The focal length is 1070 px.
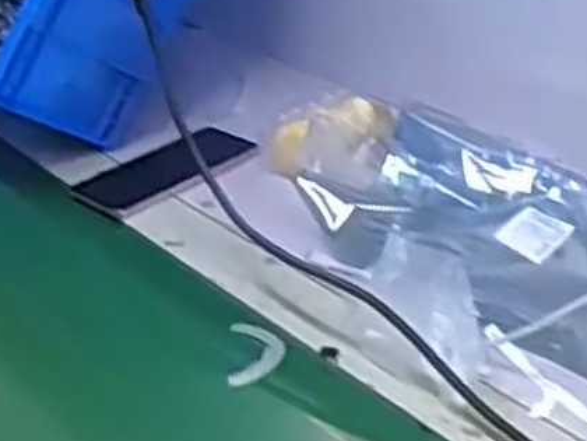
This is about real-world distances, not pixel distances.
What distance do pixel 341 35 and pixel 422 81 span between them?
11.2cm

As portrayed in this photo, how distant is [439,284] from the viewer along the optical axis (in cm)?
66.6

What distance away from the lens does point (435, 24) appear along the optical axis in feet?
3.696

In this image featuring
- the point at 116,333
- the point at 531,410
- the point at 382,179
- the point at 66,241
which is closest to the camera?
the point at 531,410

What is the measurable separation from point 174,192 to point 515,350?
0.342m

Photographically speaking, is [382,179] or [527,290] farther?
[382,179]

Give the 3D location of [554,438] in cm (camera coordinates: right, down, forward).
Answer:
(14.4, 12.0, 59.5)

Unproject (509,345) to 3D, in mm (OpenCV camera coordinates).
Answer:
(133, 76, 659)

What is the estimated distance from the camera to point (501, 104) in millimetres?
1165

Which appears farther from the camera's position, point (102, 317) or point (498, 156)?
point (498, 156)

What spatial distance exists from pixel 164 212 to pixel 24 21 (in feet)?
0.620

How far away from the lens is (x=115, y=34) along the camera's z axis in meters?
0.930

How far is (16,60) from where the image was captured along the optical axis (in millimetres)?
863

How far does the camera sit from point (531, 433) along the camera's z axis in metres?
0.599

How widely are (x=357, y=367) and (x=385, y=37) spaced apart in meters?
0.530

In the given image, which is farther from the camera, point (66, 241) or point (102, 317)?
point (66, 241)

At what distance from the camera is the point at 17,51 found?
0.862 meters

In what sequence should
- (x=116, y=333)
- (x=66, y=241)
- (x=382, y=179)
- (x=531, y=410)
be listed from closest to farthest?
(x=531, y=410) → (x=116, y=333) → (x=66, y=241) → (x=382, y=179)

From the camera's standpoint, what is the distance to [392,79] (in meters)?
1.134

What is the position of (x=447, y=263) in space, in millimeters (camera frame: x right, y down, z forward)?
(98, 28, 681)

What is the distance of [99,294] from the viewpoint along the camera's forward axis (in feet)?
2.373

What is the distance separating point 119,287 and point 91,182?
20.9 cm

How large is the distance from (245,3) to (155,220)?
281 millimetres
